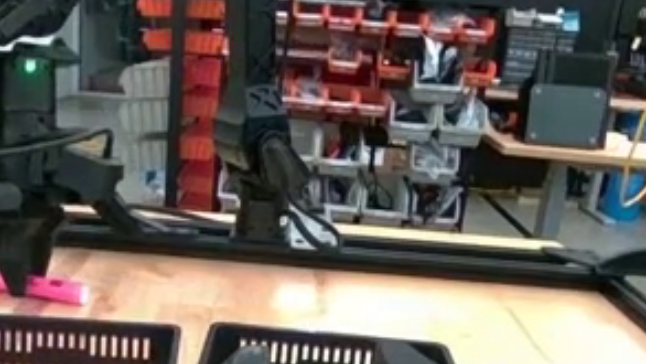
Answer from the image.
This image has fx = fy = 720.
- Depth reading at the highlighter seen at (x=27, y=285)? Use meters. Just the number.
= 0.593
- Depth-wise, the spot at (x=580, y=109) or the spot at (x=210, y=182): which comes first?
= spot at (x=580, y=109)
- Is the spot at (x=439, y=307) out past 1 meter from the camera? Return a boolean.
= false
